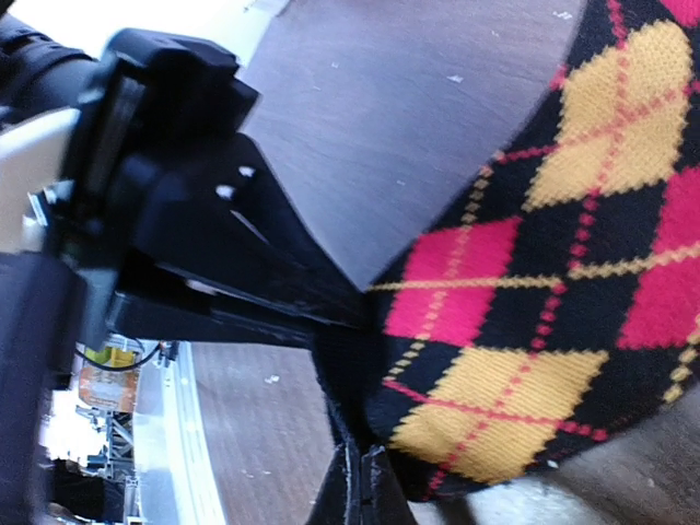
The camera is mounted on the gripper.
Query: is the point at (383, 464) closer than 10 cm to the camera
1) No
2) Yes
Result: 2
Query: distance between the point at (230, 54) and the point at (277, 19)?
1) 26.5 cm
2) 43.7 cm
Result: 2
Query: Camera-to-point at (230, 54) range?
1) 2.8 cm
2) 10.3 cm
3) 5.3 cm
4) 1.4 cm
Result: 2
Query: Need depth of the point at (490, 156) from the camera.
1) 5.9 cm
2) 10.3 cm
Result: 2
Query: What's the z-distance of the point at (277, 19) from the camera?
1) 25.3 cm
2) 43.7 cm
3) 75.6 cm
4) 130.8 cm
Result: 2
